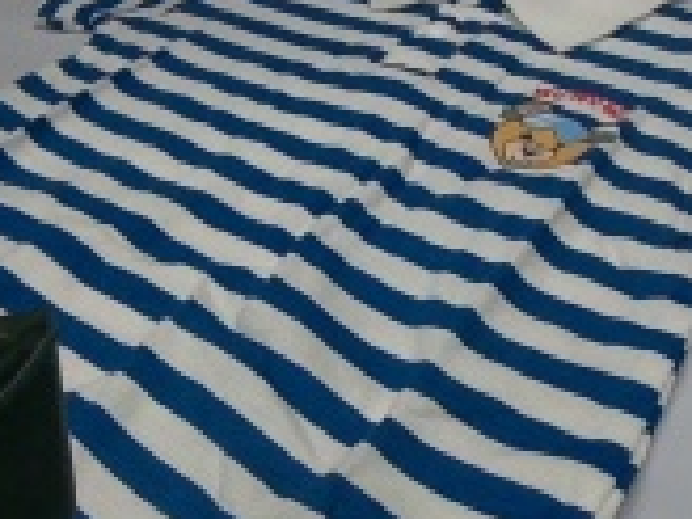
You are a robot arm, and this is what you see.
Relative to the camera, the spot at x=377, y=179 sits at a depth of 0.277 meters.
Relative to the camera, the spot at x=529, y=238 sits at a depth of 0.243 meters.
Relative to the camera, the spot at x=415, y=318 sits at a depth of 0.229 meters.
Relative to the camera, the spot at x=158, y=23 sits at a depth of 0.387 meters.
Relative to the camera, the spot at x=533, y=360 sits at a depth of 0.212 meters.
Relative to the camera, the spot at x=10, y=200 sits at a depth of 0.300 meters.
